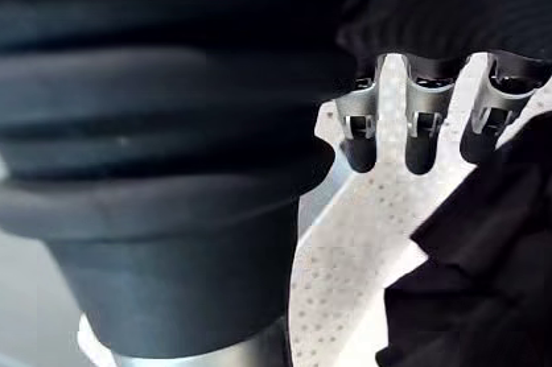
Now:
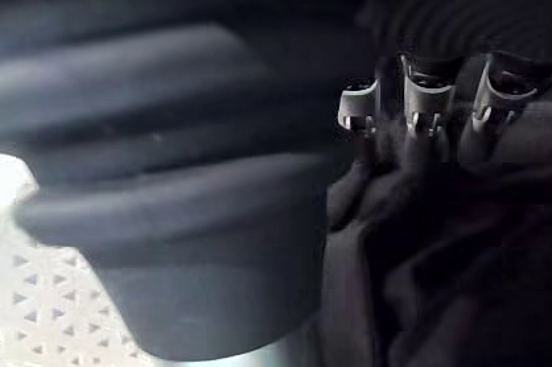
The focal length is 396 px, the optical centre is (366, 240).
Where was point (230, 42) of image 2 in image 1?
on the gripper
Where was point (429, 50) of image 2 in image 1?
on the gripper
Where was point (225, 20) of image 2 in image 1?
on the gripper
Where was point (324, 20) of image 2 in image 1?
on the gripper
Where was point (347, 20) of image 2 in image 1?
on the gripper
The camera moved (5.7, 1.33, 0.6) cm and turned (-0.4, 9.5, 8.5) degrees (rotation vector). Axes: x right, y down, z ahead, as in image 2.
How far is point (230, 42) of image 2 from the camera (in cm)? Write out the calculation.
Match in image 1: it moves with the camera, so can't triangulate
Depth ~ 4.2 cm
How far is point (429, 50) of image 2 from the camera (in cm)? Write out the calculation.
Match in image 1: it moves with the camera, so can't triangulate
Depth ~ 7.2 cm
